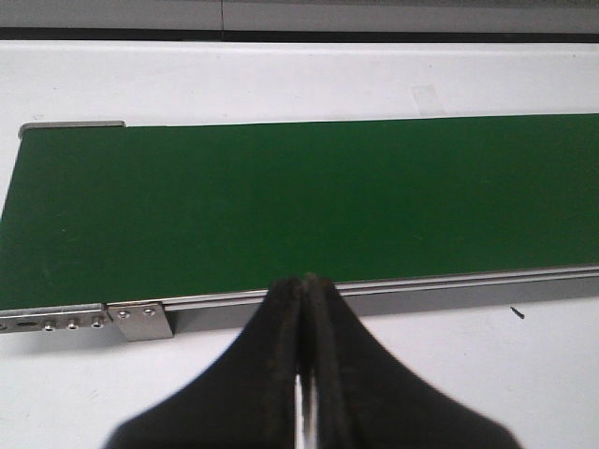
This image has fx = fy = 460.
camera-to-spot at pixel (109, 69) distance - 20 inches
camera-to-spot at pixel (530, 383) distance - 14 inches
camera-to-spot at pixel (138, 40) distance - 21 inches
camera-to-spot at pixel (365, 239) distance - 13 inches
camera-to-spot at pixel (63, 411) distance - 12 inches
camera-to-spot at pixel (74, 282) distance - 12 inches
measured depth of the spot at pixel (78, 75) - 19 inches
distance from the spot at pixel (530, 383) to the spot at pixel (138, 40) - 20 inches
